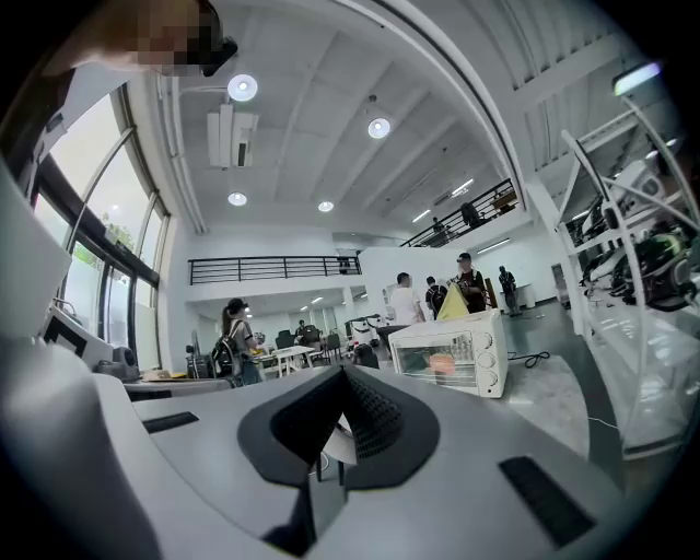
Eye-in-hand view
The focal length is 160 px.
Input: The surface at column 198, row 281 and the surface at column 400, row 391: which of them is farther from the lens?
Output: the surface at column 198, row 281
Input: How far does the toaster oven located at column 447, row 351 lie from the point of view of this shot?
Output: approximately 0.53m
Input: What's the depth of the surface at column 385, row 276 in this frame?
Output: approximately 5.28m
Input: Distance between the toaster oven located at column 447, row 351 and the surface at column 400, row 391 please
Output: approximately 0.62m
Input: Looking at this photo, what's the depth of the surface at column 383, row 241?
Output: approximately 7.22m
